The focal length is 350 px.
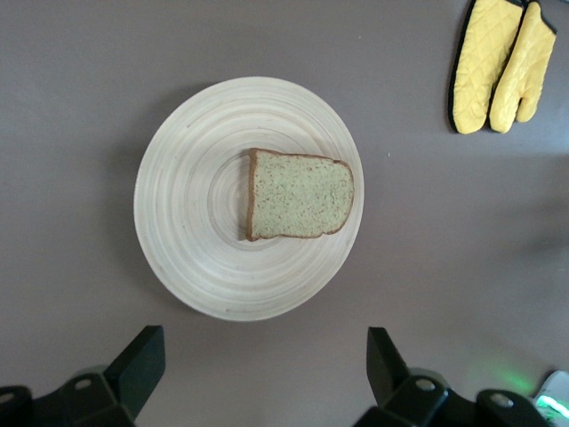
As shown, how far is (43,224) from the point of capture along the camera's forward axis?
14.05 inches

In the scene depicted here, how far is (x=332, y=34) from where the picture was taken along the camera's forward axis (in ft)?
1.54

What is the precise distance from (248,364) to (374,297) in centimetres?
24.4

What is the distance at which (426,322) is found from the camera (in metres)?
0.69

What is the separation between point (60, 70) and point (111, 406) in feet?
1.19

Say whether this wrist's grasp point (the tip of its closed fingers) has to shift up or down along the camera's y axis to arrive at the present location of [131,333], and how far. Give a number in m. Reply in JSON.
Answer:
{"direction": "down", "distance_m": 0.080}

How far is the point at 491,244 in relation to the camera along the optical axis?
0.74m

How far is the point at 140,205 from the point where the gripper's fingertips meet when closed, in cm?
25.8

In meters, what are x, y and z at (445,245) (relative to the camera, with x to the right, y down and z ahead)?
(0.309, 0.056, 0.669)

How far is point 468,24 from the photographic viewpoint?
56.1 cm

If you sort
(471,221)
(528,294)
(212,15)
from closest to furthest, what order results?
(212,15) → (471,221) → (528,294)

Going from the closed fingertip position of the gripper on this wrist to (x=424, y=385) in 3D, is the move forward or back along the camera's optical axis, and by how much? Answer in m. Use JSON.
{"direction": "back", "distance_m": 0.060}

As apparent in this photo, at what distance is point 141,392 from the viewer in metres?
0.13

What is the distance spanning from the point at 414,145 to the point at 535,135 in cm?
36.3

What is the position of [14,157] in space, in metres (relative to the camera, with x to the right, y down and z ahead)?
(-0.267, -0.058, 0.335)

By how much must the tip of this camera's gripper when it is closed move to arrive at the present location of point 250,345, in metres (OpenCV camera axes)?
(-0.044, 0.127, 0.343)

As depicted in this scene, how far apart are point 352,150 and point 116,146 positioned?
0.962 feet

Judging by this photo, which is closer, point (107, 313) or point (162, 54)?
point (162, 54)

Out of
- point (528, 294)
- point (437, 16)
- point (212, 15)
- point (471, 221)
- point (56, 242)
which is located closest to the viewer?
point (56, 242)

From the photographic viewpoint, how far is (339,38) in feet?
1.56

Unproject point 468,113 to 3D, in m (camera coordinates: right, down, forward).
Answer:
(0.319, -0.183, 0.601)

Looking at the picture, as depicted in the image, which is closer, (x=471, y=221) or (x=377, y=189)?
(x=377, y=189)

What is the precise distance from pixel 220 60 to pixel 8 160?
0.805 ft

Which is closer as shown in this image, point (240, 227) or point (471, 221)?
point (240, 227)

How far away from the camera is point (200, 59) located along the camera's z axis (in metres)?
0.40

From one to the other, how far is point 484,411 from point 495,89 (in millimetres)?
675

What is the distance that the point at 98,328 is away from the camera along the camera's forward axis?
1.320 feet
